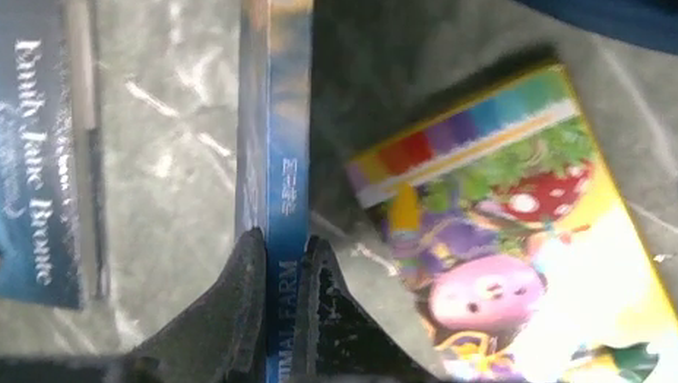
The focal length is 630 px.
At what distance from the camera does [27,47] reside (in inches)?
10.56

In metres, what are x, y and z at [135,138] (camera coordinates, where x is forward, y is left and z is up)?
(0.290, 0.095, 0.025)

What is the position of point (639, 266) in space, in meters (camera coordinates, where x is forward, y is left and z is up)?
(0.235, -0.110, -0.028)

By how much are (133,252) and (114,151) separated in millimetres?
51

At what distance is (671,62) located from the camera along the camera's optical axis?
0.749 feet

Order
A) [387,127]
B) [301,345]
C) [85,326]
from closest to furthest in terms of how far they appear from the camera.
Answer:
1. [301,345]
2. [387,127]
3. [85,326]

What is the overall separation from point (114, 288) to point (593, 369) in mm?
224

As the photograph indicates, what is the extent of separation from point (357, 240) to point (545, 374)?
0.093 metres

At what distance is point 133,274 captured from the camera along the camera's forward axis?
311 mm

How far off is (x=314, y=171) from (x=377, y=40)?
62mm

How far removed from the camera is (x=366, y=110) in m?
0.260

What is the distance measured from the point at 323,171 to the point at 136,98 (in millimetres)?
93

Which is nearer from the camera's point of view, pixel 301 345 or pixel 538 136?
pixel 301 345

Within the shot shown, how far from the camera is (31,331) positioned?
339mm

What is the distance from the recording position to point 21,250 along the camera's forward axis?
29.8 centimetres

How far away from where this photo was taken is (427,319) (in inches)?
10.18

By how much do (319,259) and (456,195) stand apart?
12.9cm

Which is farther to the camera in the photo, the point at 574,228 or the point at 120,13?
the point at 120,13

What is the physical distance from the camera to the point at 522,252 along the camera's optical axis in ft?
0.795

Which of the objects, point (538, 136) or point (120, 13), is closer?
point (538, 136)

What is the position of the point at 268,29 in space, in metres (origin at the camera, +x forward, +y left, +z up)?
(0.116, 0.013, 0.030)

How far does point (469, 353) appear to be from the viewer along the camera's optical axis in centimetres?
25.8

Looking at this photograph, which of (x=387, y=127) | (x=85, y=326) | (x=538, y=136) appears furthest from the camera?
(x=85, y=326)
